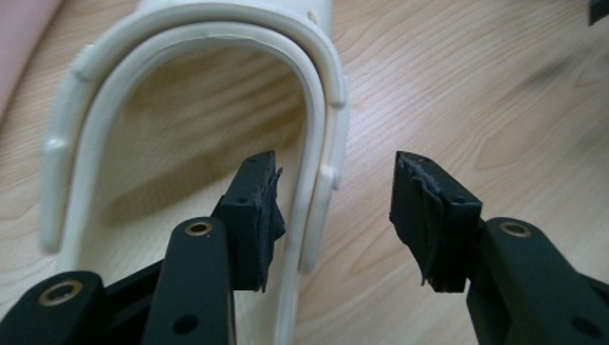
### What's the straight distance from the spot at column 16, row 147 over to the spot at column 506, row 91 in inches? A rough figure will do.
12

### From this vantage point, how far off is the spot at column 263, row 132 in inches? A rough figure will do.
7

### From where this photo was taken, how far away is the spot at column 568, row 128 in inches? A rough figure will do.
9

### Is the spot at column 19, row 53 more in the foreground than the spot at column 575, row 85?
Yes.

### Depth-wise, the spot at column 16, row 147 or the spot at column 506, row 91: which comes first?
spot at column 16, row 147

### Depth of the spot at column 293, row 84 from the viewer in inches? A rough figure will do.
8

